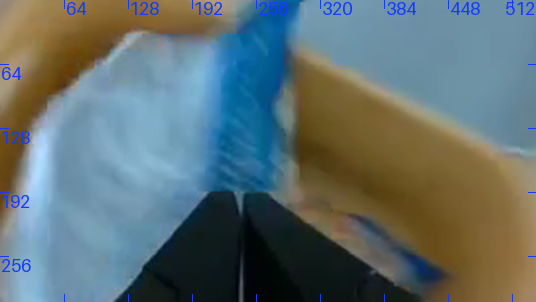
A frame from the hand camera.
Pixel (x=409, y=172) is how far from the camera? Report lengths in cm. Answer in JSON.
{"result_cm": 26.5}

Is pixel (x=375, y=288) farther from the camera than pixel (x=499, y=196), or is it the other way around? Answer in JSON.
{"result": "pixel (x=499, y=196)"}

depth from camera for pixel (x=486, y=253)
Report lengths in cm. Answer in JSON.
{"result_cm": 26.1}

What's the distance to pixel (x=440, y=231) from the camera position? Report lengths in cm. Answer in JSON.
{"result_cm": 28.1}

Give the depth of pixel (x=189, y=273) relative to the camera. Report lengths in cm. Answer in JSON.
{"result_cm": 7.5}

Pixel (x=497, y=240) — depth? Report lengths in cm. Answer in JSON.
{"result_cm": 25.5}

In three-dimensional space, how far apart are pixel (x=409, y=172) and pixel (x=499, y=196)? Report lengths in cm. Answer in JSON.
{"result_cm": 3.5}

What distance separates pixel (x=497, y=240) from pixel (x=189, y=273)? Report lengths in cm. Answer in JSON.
{"result_cm": 20.4}

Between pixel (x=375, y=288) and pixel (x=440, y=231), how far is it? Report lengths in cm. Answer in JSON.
{"result_cm": 21.6}

